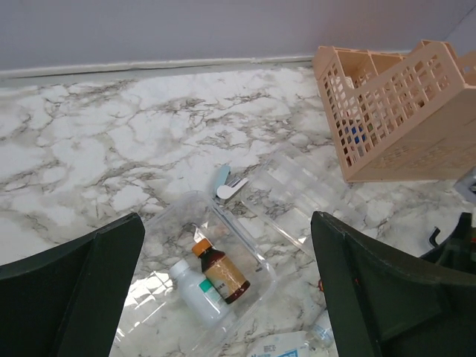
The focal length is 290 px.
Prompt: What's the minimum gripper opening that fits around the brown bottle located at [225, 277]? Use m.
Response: Approximately 0.040 metres

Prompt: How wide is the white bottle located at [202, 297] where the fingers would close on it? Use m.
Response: Approximately 0.042 metres

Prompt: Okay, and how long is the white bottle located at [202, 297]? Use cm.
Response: Approximately 9.8 centimetres

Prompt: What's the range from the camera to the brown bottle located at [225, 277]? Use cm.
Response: Approximately 41.6 centimetres

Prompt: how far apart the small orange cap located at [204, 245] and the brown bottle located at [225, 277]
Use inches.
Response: Approximately 2.2 inches

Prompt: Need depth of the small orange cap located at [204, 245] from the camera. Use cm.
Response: Approximately 43.5 centimetres

